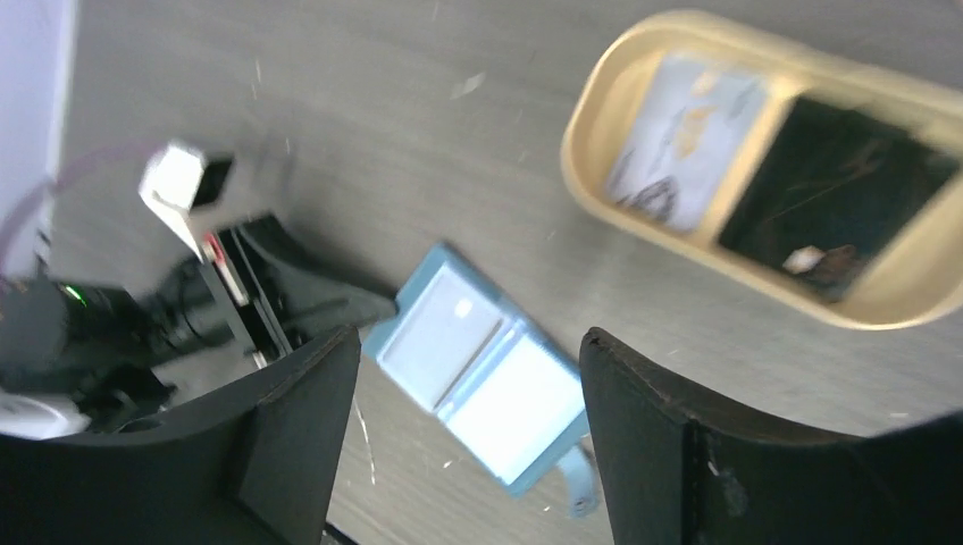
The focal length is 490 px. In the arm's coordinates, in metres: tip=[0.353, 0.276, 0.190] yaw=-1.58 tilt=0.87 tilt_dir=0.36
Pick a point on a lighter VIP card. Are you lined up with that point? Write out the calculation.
Lighter VIP card: pixel (703, 101)
Going straight down, the gripper lands at: (579, 287)
Offset right in the picture ≈ 0.068 m
Offset up in the picture ≈ 0.106 m
Picture right, in the arm's axes = (cos(yaw), sin(yaw)) = (cos(-1.58), sin(-1.58)) = (-0.009, -1.000)
Picture up, in the arm's axes = (-sin(yaw), cos(yaw)) = (1.000, -0.009)
Move = offset right × picture right + offset up × picture up = 0.068 × (-0.009, -1.000) + 0.106 × (1.000, -0.009) = (0.105, -0.069) m
Goal = tip + move = (0.353, 0.276) + (0.105, -0.069) = (0.458, 0.207) m
Distance to move = √(0.105² + (-0.069)²) = 0.126 m
Lined up (within 0.02 m)? 0.126 ≥ 0.02, so no
